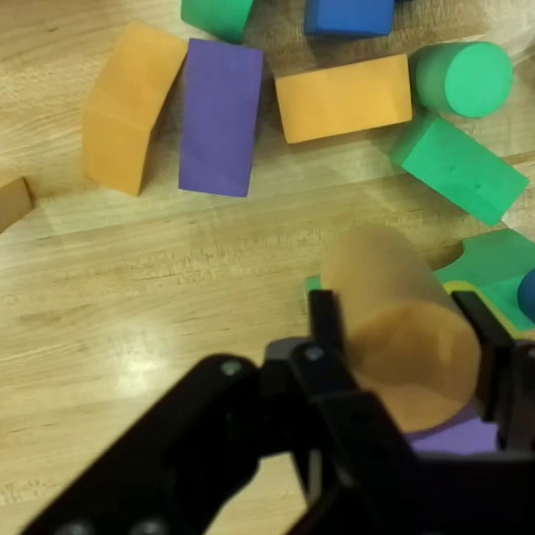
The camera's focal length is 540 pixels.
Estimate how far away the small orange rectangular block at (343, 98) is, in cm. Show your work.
Actual size ≈ 7.4 cm
Edges: (280, 111), (409, 86)
Size in pixels = √((409 − 280)² + (111 − 86)²) = 131 px
Depth = focal length × actual size ÷ size in pixels = 540 × 7.4 ÷ 131 = 30.5 cm
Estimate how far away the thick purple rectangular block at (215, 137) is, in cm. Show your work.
Actual size ≈ 7.3 cm
Edges: (210, 193), (225, 43)
Size in pixels = √((225 − 210)² + (193 − 43)²) = 151 px
Depth = focal length × actual size ÷ size in pixels = 540 × 7.3 ÷ 151 = 26.1 cm
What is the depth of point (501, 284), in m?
0.316
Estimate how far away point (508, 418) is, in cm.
13.0
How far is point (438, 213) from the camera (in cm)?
37.7
